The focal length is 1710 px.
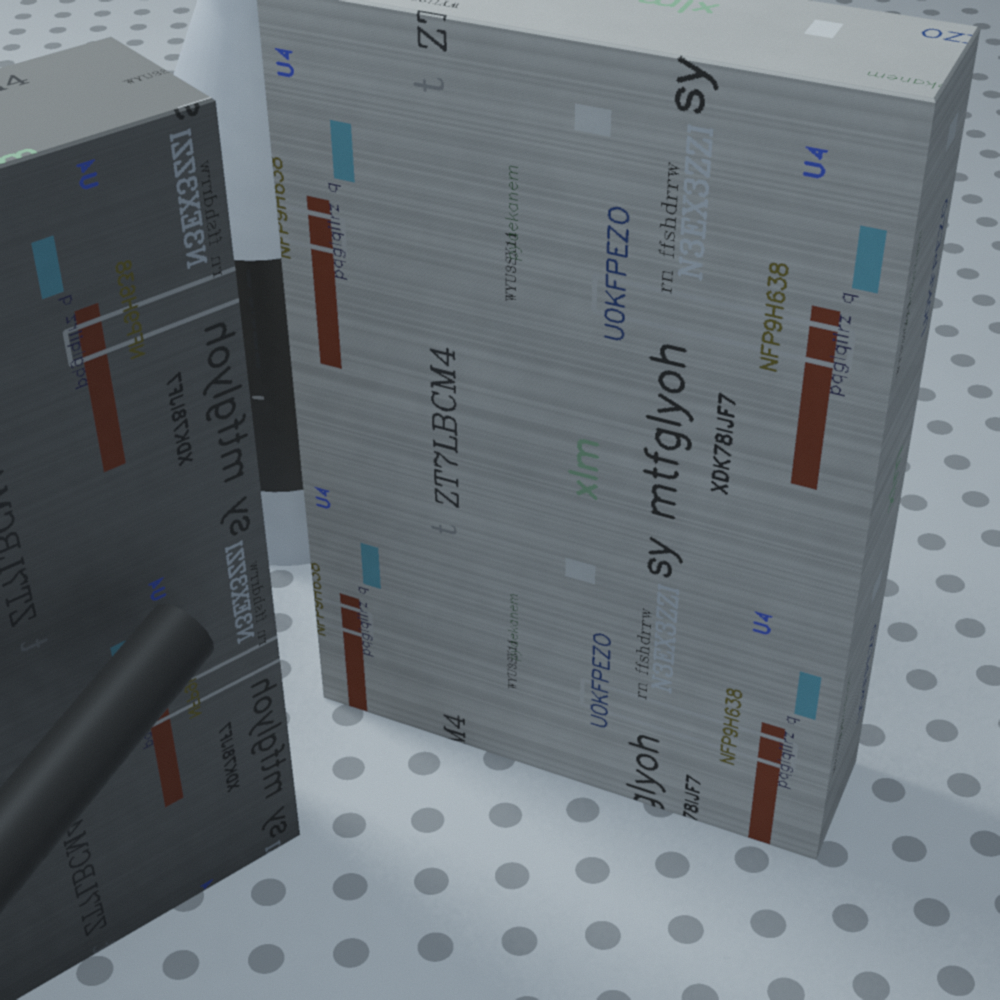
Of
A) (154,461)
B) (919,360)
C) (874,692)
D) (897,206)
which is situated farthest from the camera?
(874,692)

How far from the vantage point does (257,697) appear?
22.27 inches

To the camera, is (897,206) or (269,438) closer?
(897,206)

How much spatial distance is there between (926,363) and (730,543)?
14.25 inches

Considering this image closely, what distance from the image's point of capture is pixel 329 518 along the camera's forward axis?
61.3 centimetres

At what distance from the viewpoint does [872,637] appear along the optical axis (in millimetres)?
592

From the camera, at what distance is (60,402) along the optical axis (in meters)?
0.46

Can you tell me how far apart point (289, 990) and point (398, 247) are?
0.24 m

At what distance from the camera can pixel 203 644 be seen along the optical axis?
0.49 metres

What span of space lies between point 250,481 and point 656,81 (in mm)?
169

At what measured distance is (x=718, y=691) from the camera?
579 millimetres

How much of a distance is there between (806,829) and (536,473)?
0.529 feet

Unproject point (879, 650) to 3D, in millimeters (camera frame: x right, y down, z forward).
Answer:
(154, 61, 693)

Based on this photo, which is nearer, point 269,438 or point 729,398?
point 729,398

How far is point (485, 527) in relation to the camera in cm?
58.2

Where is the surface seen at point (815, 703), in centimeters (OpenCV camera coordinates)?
(10.4, 6.7, 56.3)

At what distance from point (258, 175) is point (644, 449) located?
0.632 ft

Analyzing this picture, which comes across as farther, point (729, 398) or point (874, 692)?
point (874, 692)

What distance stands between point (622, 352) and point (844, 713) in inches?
5.97

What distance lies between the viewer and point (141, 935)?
1.908 ft

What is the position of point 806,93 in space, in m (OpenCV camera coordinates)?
(0.080, -0.106, 0.445)

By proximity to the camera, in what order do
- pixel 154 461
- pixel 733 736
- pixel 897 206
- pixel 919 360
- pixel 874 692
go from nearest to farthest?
pixel 897 206 → pixel 154 461 → pixel 919 360 → pixel 733 736 → pixel 874 692

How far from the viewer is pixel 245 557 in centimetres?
53.1
